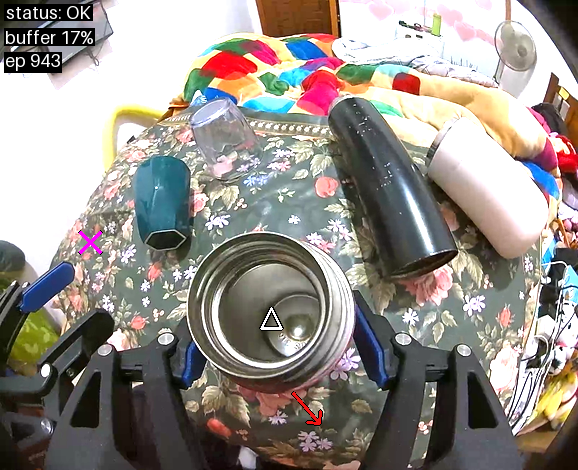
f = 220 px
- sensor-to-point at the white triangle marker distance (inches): 3.9
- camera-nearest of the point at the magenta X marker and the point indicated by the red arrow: point indicated by the red arrow
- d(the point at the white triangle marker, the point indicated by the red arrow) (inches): 4.5
